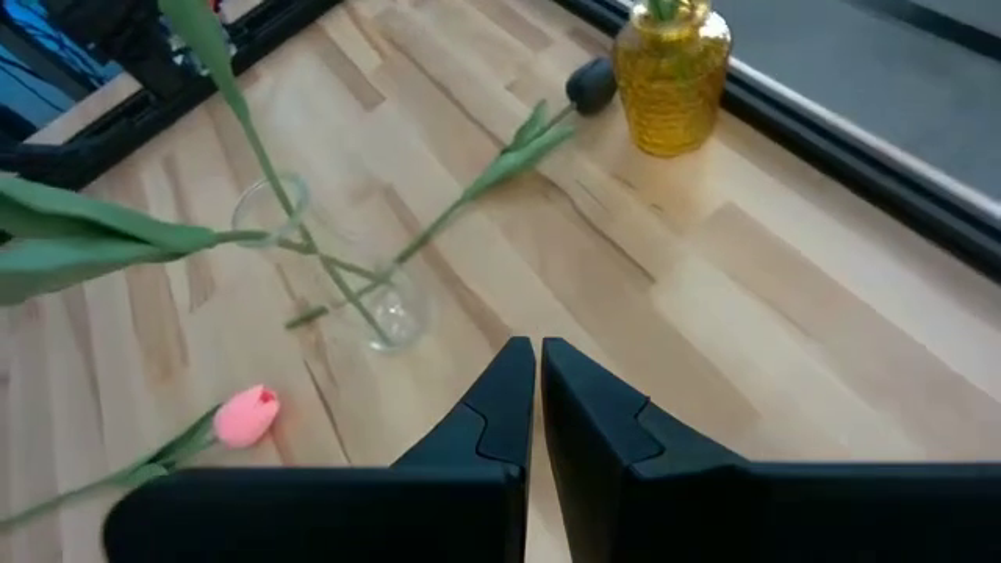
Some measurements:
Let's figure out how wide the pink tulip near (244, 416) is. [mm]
I'd say 33mm.
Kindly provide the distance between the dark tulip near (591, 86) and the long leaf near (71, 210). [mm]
Best guess: 325mm.
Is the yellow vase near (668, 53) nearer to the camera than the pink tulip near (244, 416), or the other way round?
The yellow vase is the nearer one.
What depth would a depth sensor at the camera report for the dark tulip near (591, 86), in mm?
The camera is 380mm from the dark tulip near (591, 86).
